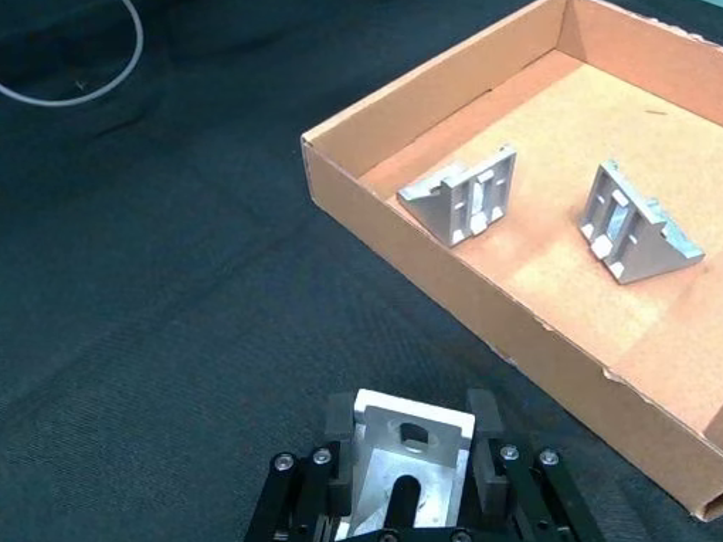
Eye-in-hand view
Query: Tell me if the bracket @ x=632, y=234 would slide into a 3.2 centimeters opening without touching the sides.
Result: No.
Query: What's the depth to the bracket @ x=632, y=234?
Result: 21.5 centimeters.
